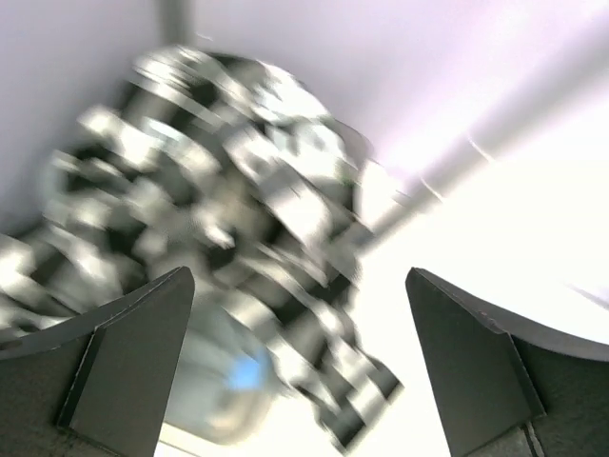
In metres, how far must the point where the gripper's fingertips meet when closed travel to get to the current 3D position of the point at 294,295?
0.20

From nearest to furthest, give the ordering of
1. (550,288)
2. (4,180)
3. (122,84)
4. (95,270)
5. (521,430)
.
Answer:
(521,430) → (95,270) → (4,180) → (122,84) → (550,288)

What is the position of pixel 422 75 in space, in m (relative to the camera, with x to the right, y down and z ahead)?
(0.136, -0.183, 0.432)

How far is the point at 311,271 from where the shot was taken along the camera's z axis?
0.35 m

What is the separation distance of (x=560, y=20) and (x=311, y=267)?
12.62 inches

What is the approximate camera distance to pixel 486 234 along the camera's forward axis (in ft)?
2.02

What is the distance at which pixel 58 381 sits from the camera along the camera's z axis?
2.72 inches

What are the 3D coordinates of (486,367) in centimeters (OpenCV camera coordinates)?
(4.3, 3.3, 8.8)

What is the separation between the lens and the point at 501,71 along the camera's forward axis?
39.3 cm

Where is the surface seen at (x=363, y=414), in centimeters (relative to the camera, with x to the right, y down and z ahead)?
(7.1, 22.3, 45.0)

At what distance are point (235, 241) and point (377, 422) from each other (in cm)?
29.6

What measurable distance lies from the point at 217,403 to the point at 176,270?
0.894ft

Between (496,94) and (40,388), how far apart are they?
47.5 cm

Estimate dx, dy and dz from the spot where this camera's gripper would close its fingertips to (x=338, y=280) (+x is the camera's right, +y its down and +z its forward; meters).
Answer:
(0.033, 0.027, 0.207)

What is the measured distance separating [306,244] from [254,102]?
15.0 cm

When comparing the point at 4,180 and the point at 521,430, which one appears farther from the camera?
the point at 4,180

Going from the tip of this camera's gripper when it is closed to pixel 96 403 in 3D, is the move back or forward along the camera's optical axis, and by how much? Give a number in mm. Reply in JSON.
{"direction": "back", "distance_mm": 67}

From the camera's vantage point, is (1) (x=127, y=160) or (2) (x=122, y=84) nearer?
(1) (x=127, y=160)

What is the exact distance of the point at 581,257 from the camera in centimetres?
59.1

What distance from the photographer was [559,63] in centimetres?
36.5

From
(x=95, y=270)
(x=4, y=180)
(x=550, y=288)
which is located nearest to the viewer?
(x=95, y=270)

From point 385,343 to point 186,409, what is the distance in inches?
10.50

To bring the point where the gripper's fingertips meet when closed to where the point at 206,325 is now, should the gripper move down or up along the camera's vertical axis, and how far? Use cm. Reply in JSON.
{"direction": "down", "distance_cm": 7.1}

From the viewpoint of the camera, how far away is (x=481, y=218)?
0.60 metres

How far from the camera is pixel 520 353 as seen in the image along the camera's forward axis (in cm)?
7.5

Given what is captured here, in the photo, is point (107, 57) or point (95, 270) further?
point (107, 57)

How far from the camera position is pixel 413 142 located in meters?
0.52
